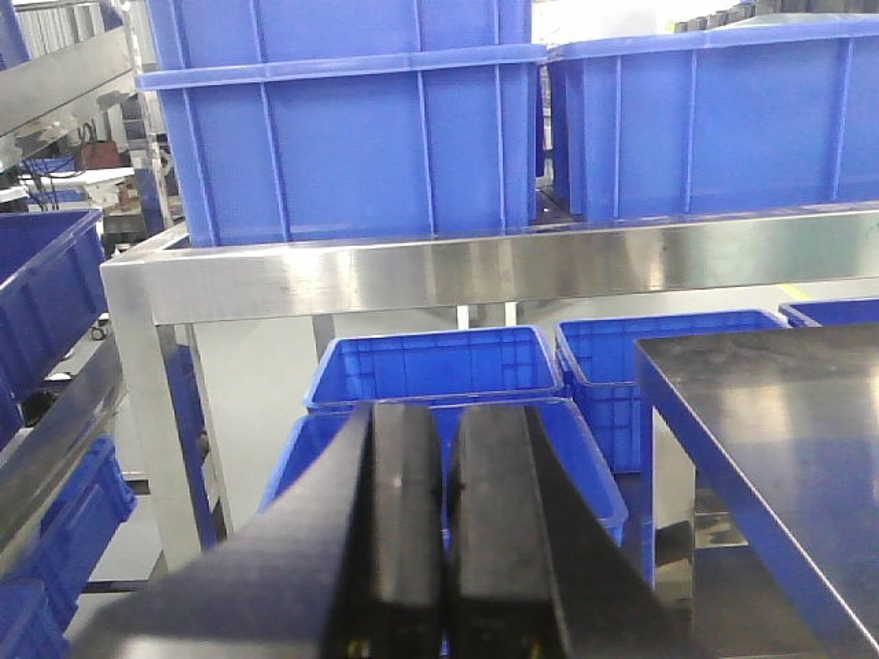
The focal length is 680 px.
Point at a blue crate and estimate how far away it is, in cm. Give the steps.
Pixel: (382, 144)
Endpoints: (175, 164), (534, 136)
Apparent span = √((534 - 175)² + (164 - 136)²) = 360 px
Actual span ≈ 32.0 cm
Distance from the camera = focal length · actual span / apparent span = 680 · 32.0 / 360 = 60.4 cm
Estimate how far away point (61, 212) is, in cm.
114.2
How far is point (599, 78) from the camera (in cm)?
59.1
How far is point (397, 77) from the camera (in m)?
0.577
